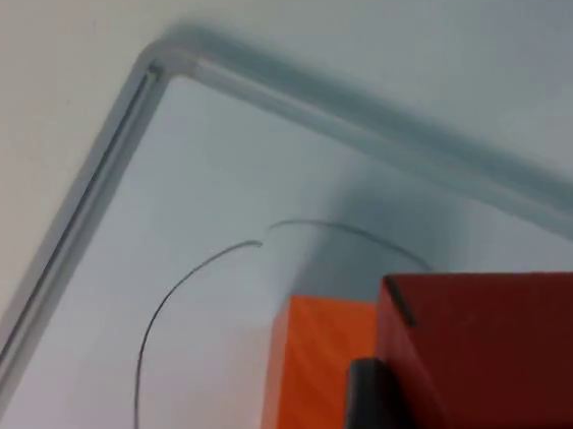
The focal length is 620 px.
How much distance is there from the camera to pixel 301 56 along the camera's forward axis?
12.33 inches

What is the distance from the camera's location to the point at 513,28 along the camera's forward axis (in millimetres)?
332

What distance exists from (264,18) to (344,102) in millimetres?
59

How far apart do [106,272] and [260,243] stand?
67mm

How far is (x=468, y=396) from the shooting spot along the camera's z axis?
83mm

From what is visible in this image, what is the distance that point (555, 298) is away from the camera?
10.7 cm

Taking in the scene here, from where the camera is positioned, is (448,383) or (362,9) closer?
(448,383)

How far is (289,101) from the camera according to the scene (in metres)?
0.30

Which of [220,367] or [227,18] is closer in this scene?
[220,367]

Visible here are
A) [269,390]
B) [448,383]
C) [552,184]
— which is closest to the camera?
[448,383]

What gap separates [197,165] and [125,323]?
7.7cm

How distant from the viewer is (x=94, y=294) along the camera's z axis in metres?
0.26

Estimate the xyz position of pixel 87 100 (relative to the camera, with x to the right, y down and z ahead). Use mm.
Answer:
(-93, -53, 293)

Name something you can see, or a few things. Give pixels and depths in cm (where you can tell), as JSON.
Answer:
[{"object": "orange cube", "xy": [316, 370]}, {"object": "red cube", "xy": [508, 366], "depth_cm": 8.9}]

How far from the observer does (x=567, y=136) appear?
0.32 meters

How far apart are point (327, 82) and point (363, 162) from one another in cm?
4.6

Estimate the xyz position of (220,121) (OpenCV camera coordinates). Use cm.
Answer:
(-3.1, -4.4, 29.3)

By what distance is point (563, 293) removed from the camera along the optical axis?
0.356 ft
